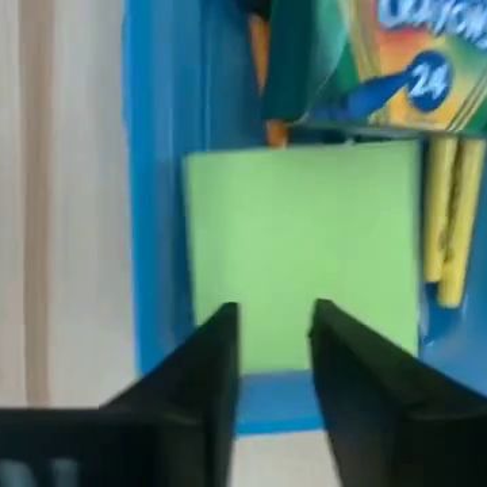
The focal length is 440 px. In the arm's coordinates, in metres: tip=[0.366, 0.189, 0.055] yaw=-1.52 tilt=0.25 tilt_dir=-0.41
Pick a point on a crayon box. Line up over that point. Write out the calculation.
Crayon box: at (418, 61)
Spot straight below the gripper: (255, 290)
Gap right in the picture ≈ 0.038 m
Gap up in the picture ≈ 0.065 m
Picture right, in the arm's axes = (cos(yaw), sin(yaw)) = (cos(-1.52), sin(-1.52)) = (0.051, -0.999)
Picture up, in the arm's axes = (-sin(yaw), cos(yaw)) = (0.999, 0.051)
Move = gap right × picture right + gap up × picture up = 0.038 × (0.051, -0.999) + 0.065 × (0.999, 0.051) = (0.067, -0.035) m
Goal = tip + move = (0.366, 0.189) + (0.067, -0.035) = (0.433, 0.154) m
Distance to move = √(0.067² + (-0.035)²) = 0.076 m
Already lined up (within 0.02 m)? 0.076 ≥ 0.02, so no
